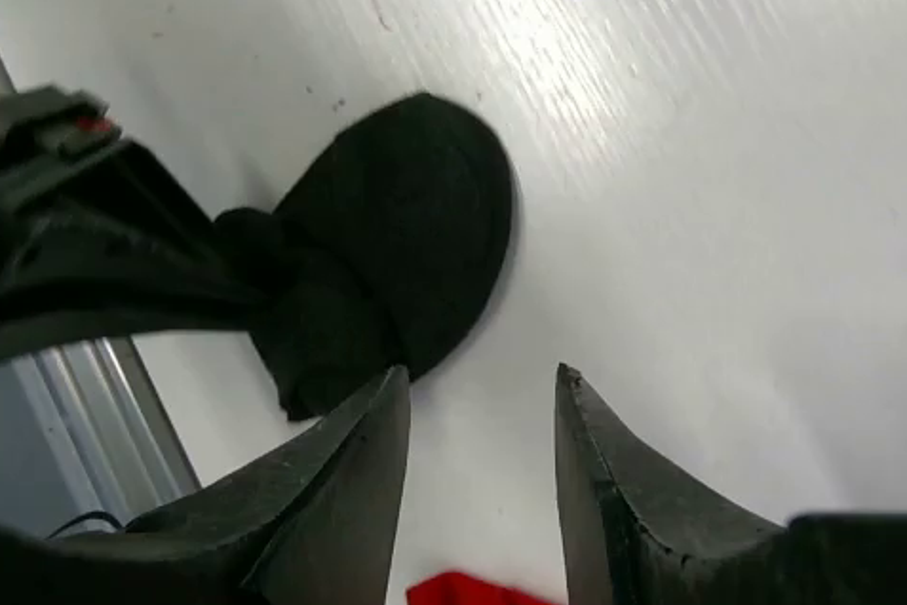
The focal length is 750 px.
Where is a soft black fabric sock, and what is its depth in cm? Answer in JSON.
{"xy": [373, 261], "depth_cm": 28.3}
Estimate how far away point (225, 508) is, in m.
0.08
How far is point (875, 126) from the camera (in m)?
0.20
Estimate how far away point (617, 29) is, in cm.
23.3
